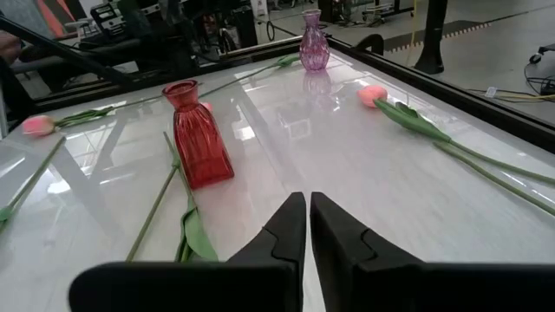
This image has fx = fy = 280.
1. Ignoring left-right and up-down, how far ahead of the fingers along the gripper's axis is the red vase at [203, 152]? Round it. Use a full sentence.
Projected onto the approach axis, the distance from the fingertips to the red vase at [203, 152] comes to 0.19m.
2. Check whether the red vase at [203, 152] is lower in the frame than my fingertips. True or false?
False.
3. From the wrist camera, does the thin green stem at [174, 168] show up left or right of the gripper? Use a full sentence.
The thin green stem at [174, 168] is positioned to the gripper's left.
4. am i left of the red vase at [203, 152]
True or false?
False.
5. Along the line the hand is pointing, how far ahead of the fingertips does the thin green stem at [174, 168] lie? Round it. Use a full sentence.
The gripper's remaining advance to be level with the thin green stem at [174, 168] is 0.23m.
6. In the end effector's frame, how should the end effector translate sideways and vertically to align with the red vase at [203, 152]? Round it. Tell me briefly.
You'd move 0.10m to the left and 0.05m down.
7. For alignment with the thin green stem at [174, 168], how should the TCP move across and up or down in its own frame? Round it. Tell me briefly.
Shift 0.14m to the left and 0.08m down.
